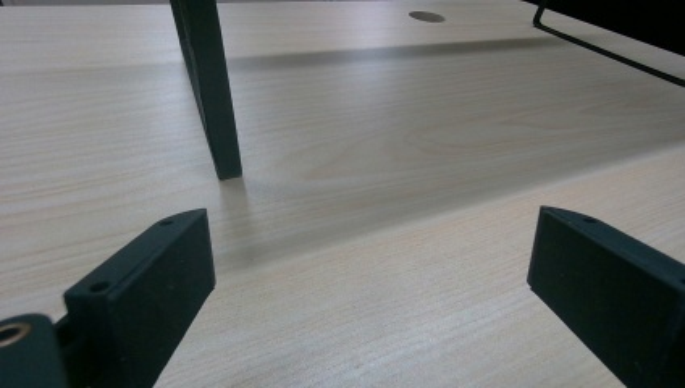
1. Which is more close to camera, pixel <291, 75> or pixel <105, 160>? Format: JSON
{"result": "pixel <105, 160>"}
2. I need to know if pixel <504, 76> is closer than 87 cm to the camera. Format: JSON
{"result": true}
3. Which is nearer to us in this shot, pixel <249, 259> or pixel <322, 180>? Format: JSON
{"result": "pixel <249, 259>"}
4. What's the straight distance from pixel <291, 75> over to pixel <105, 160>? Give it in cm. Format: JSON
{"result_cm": 19.6}
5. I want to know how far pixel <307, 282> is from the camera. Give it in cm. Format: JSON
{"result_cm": 18.1}
